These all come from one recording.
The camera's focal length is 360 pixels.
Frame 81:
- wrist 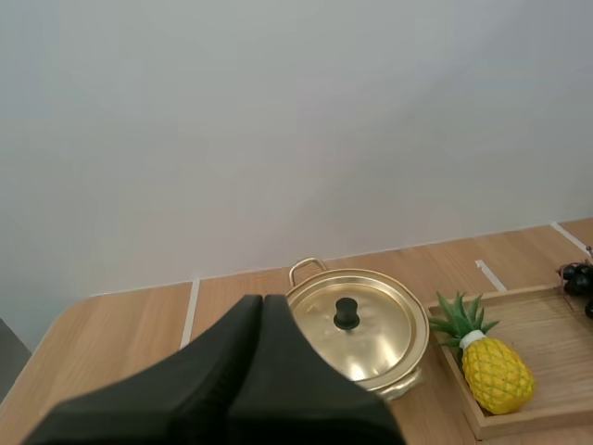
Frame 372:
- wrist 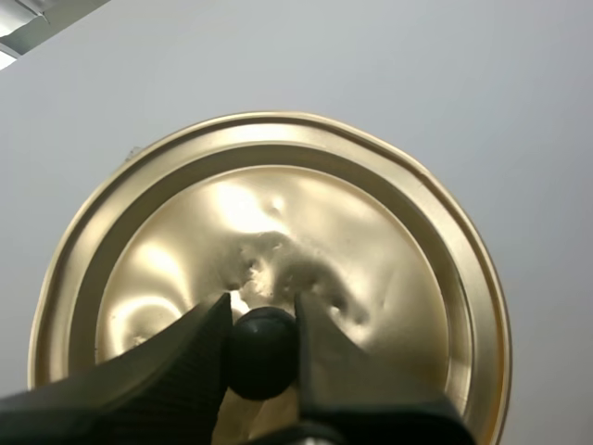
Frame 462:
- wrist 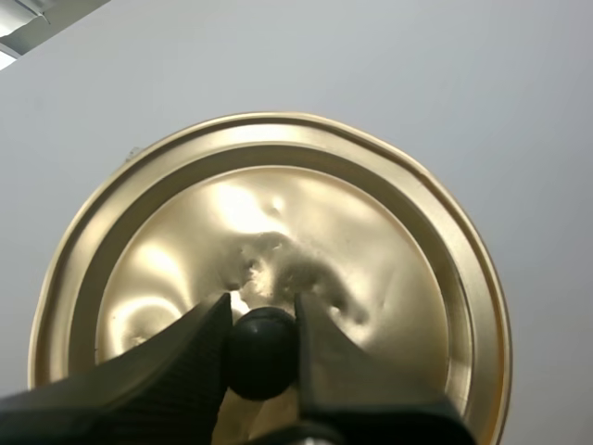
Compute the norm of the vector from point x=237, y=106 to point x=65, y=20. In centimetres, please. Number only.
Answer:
24.5
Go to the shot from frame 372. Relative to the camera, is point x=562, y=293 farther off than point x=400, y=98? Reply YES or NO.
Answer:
NO
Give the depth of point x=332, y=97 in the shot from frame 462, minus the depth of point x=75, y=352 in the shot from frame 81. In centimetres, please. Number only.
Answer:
-19.1
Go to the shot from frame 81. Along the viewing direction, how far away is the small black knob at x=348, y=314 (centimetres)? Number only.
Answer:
37.6
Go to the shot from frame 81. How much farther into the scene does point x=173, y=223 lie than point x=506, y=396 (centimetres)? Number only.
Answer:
20.9
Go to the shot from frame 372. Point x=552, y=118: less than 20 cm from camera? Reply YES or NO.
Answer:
NO
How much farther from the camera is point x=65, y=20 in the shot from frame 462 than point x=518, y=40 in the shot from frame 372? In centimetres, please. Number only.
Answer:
8.0
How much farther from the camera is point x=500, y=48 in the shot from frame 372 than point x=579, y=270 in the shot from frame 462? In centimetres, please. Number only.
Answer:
4.1
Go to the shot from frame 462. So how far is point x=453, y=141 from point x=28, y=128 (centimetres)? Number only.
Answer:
37.1
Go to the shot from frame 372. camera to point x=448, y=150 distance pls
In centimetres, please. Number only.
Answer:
28.9
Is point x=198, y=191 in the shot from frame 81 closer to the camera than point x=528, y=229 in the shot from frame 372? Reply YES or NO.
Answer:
NO
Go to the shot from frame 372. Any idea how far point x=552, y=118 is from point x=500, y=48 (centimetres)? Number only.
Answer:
7.4
